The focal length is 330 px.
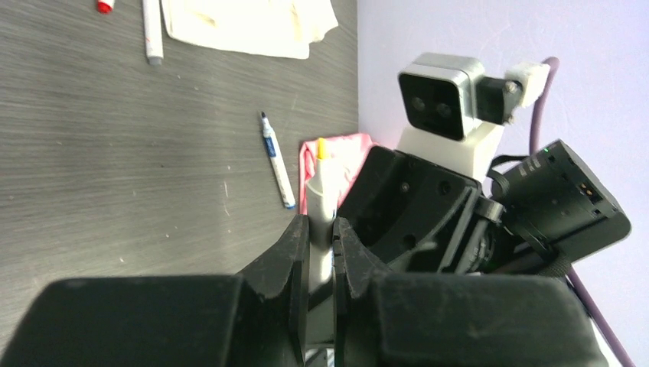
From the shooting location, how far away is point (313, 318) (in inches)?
6.01

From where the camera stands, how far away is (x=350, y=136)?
2.021ft

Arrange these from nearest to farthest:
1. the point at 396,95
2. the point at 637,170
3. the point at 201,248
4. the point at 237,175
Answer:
1. the point at 201,248
2. the point at 237,175
3. the point at 637,170
4. the point at 396,95

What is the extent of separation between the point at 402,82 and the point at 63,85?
0.778ft

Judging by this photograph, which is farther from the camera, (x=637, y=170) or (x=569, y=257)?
(x=637, y=170)

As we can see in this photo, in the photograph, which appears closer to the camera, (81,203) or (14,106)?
(14,106)

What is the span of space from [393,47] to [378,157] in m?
0.570

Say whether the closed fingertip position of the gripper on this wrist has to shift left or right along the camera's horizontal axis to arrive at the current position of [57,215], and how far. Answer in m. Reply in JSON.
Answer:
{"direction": "left", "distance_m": 0.187}

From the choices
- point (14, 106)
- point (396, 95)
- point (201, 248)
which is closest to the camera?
point (14, 106)

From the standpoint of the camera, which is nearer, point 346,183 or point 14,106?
point 14,106

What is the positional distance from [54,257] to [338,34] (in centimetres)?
54.8

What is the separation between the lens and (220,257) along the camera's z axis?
0.365 meters

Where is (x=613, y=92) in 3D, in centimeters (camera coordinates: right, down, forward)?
(46.3, -14.9, 52.4)

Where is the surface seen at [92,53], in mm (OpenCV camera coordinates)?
(-178, -101, 251)

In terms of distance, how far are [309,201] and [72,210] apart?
0.208 metres

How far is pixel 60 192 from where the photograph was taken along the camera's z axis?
0.765 feet

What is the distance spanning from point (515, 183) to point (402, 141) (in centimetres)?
8.2

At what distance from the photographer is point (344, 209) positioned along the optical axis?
0.191 meters

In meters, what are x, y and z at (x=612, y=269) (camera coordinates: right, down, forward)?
(0.469, 0.137, 0.532)

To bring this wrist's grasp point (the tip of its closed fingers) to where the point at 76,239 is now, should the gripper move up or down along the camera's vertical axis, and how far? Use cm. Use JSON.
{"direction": "down", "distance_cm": 2.2}

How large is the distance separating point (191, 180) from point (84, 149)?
0.100 metres

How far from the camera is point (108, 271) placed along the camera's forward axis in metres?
0.262

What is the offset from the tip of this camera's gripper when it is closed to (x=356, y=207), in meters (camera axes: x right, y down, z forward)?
(0.021, -0.005, 0.038)

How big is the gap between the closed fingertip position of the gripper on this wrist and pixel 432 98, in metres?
0.096

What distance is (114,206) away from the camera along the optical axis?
0.874 ft

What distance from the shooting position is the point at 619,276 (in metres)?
0.529

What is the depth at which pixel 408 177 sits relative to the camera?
192mm
